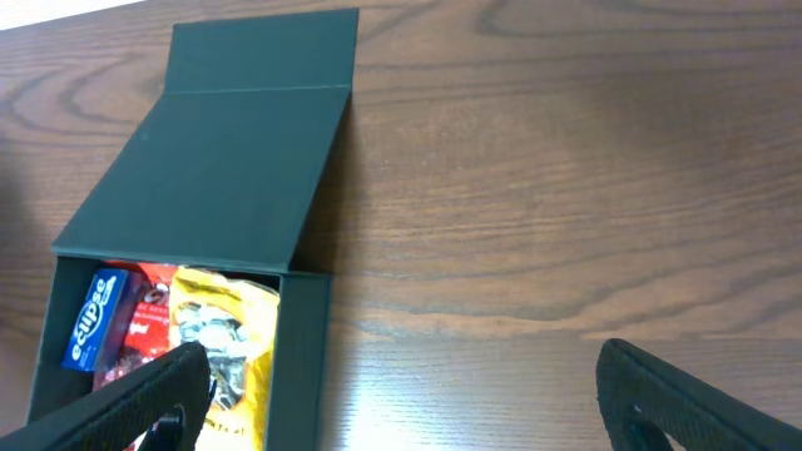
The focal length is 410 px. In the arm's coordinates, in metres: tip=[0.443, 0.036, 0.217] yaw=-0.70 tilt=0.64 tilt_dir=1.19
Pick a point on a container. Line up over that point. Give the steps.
Container: pixel (306, 363)
Where the gripper would land: (465, 319)
Error right in the image ≈ -0.115 m
Error up in the image ≈ -0.033 m
Image right, in the arm's axes = (cos(yaw), sin(yaw)) = (cos(-0.70), sin(-0.70)) = (0.765, -0.644)
Image up, in the arm's axes = (-sin(yaw), cos(yaw)) = (0.644, 0.765)
Move = error right × image right + error up × image up = -0.115 × (0.765, -0.644) + (-0.033) × (0.644, 0.765) = (-0.109, 0.049) m
New position = tip + move = (0.443, 0.036) + (-0.109, 0.049) = (0.334, 0.085) m
Distance to move = √((-0.109)² + 0.049²) = 0.120 m
Lined up before the move (within 0.02 m)? 0.120 ≥ 0.02, so no
